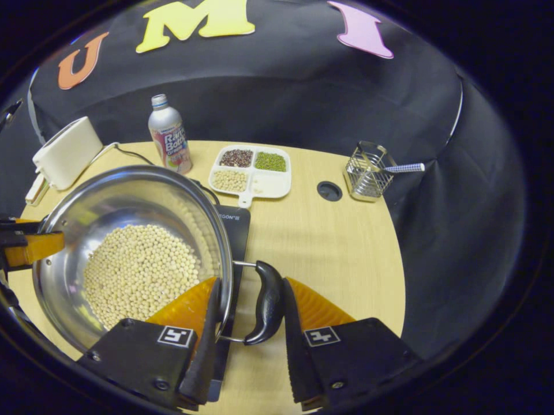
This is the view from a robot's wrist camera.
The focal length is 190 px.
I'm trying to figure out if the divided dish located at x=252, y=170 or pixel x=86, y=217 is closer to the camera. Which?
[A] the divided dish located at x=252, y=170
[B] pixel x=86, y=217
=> [B]
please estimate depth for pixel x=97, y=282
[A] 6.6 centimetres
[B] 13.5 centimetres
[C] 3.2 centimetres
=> [B]
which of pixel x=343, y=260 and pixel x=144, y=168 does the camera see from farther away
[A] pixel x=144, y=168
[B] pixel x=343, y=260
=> [B]
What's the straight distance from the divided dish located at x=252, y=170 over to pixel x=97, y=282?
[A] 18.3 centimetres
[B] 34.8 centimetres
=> [B]
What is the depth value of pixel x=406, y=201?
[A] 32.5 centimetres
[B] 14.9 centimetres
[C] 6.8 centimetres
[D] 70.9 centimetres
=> [D]
